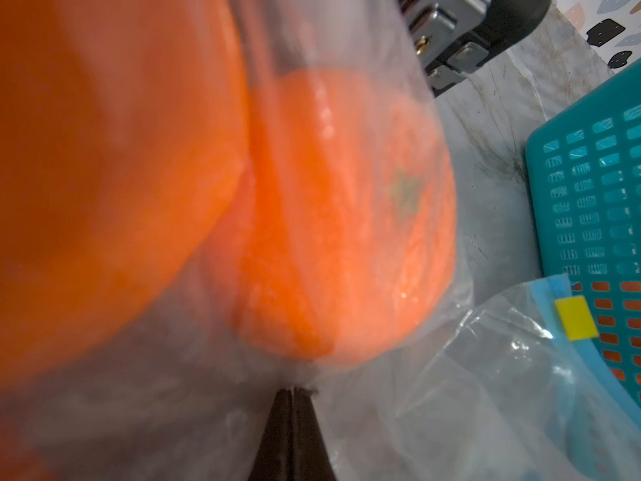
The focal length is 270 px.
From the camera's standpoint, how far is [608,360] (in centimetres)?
18.7

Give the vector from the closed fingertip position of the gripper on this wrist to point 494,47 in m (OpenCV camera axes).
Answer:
(0.075, -0.122, 0.020)

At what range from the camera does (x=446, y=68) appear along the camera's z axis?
0.117m

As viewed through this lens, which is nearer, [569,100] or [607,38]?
[569,100]

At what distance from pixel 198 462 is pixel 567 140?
0.270 meters

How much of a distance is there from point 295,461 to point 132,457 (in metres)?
0.043

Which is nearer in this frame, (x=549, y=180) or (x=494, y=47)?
(x=494, y=47)

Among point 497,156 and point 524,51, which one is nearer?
point 497,156

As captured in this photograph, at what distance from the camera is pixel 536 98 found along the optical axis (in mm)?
259

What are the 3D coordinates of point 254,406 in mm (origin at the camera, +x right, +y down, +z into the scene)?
(-21, 49, 82)

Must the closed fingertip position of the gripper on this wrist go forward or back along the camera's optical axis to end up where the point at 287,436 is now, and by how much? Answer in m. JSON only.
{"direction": "back", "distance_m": 0.023}

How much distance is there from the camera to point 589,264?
0.196 metres

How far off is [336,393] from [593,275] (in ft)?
0.646

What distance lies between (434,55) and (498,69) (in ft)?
0.529

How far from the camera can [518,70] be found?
9.61 inches

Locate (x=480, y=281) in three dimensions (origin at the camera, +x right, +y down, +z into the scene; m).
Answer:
(0.094, 0.023, 0.171)

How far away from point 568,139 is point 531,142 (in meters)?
0.023

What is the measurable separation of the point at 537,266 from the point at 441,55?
17.9 centimetres

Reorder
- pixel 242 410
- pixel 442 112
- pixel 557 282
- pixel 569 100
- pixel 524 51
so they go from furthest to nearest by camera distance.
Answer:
pixel 569 100 → pixel 524 51 → pixel 557 282 → pixel 442 112 → pixel 242 410

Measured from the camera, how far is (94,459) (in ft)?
0.197

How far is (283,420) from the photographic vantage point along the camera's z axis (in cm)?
7.5

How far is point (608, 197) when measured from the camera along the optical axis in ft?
0.611

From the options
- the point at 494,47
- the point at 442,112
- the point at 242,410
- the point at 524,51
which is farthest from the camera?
the point at 524,51

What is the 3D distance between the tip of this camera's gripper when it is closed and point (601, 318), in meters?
0.212

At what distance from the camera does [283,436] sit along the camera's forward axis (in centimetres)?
6.9

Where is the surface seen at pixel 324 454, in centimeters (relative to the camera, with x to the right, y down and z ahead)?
(0.1, 4.9, 6.4)

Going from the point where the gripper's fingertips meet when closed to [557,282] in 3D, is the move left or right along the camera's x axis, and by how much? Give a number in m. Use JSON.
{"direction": "right", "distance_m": 0.169}
